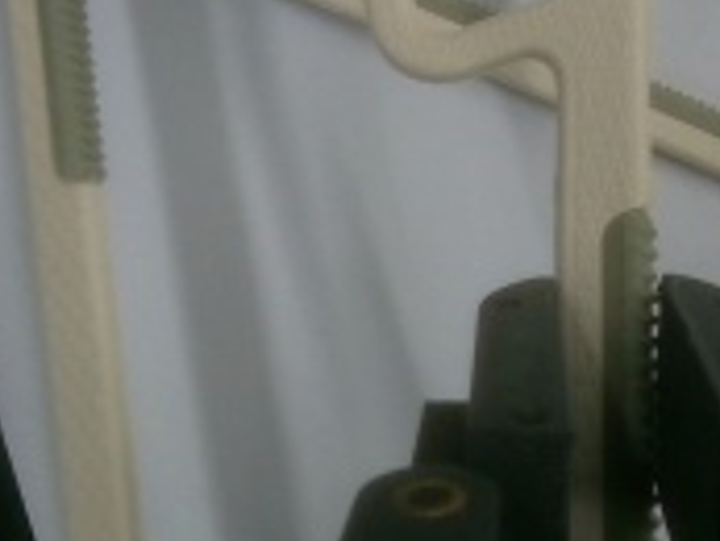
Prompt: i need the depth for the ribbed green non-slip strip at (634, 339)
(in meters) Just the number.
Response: 0.089

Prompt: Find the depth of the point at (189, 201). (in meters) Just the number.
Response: 0.169

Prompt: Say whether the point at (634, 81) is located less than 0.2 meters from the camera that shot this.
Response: Yes.

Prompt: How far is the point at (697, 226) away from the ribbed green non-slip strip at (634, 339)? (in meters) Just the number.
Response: 0.092

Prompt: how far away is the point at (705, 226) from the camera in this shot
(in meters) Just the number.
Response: 0.171

